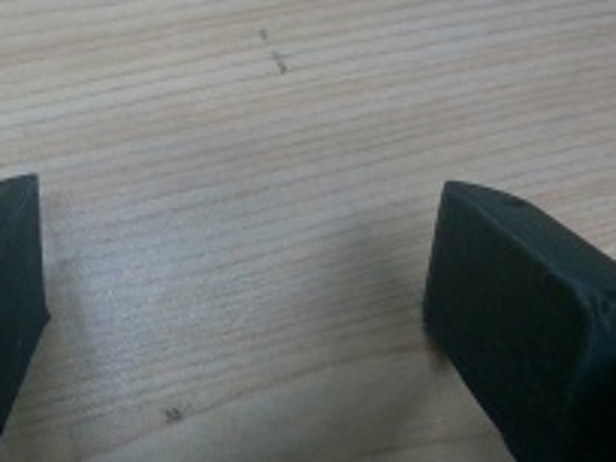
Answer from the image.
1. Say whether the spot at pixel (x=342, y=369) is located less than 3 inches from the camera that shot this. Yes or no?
no
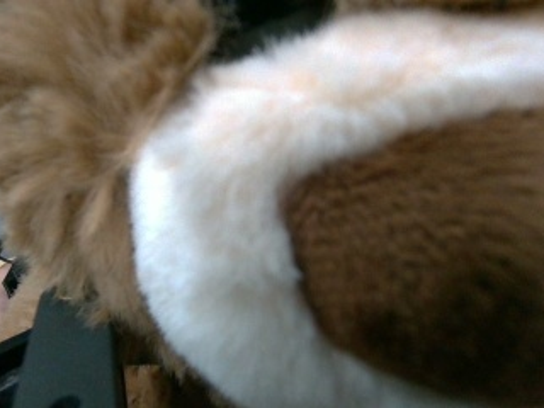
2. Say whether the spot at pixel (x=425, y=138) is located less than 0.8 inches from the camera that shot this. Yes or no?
no
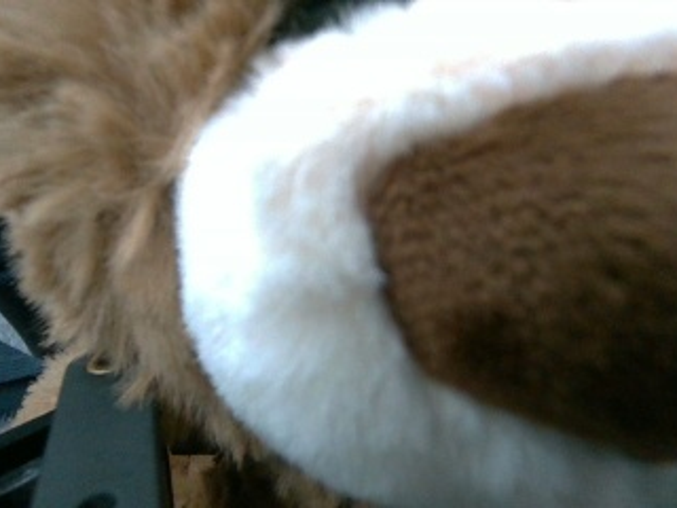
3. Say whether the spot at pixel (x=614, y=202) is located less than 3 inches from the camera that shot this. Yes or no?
yes
